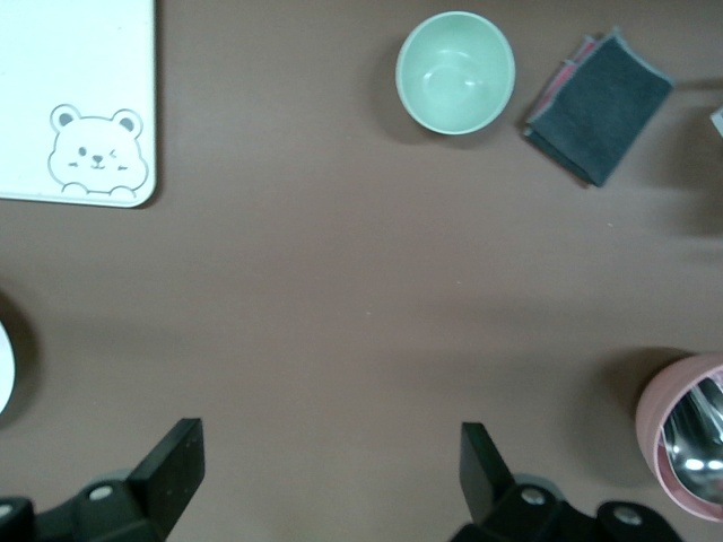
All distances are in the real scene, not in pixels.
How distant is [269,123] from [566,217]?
0.37 metres

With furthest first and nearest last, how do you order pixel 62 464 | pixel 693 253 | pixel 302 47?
1. pixel 62 464
2. pixel 693 253
3. pixel 302 47

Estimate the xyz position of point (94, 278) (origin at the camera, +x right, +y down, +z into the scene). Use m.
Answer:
(-0.333, 0.007, 0.536)

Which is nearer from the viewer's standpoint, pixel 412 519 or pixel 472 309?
pixel 472 309

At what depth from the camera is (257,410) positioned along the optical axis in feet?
1.86

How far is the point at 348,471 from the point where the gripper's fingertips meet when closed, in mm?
468

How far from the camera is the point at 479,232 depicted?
1.727 feet

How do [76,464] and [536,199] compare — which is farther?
[76,464]

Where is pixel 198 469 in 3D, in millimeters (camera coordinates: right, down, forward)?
(-56, 66, 145)

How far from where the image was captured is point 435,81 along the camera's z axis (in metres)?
0.48

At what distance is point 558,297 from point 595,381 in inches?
4.93

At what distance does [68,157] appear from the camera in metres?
0.51

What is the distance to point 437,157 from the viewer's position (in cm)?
51.1

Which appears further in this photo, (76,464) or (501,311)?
(76,464)

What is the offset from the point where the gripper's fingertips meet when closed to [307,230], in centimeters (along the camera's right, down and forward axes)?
(-5.7, -11.0, 36.2)

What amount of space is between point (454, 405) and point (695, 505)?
0.28m

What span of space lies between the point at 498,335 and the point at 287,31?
0.44m

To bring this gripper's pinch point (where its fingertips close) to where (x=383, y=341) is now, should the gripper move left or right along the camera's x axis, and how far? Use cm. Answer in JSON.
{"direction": "right", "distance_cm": 3.5}

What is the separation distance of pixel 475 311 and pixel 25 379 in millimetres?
583

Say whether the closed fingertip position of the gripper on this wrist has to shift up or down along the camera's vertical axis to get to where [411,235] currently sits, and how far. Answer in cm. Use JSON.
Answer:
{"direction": "up", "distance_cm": 10.5}

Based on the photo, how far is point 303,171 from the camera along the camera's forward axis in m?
0.51

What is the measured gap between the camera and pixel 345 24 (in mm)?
484

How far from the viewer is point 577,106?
483 mm

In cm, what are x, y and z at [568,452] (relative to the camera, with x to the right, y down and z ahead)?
(27.3, 24.0, 57.9)

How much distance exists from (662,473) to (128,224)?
69.5 centimetres

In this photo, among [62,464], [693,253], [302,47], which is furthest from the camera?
[62,464]

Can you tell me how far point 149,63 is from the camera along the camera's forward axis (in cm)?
48.7
